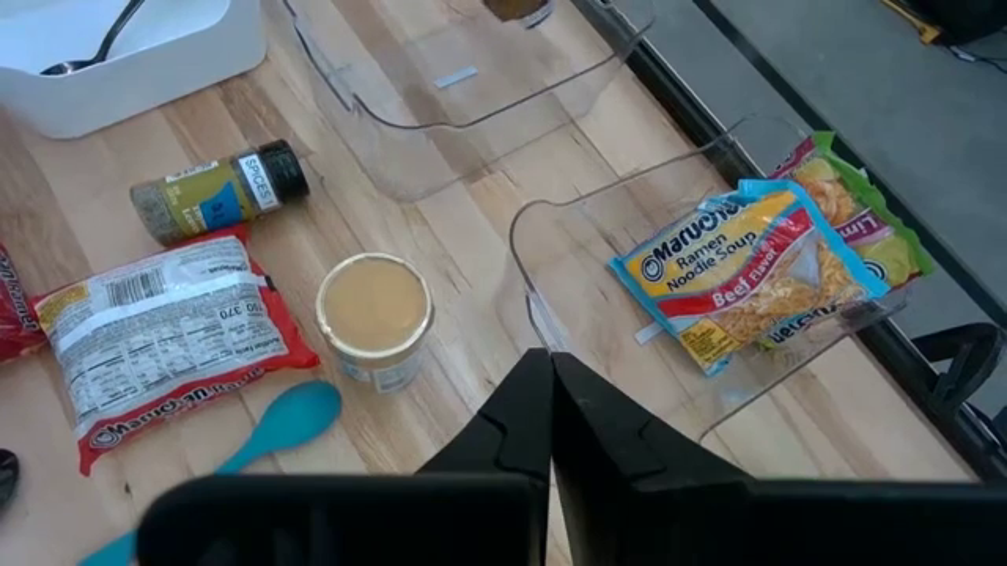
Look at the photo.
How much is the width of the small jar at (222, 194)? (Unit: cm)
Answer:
4.4 cm, roughly.
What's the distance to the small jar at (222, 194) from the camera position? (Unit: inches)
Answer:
13.5 in or so.
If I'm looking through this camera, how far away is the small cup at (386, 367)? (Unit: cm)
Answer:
Roughly 27.3 cm from the viewpoint.
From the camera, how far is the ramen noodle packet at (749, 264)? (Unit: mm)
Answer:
I'd estimate 348 mm.
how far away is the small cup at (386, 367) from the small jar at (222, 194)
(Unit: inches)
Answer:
Roughly 7.0 in in a straight line.
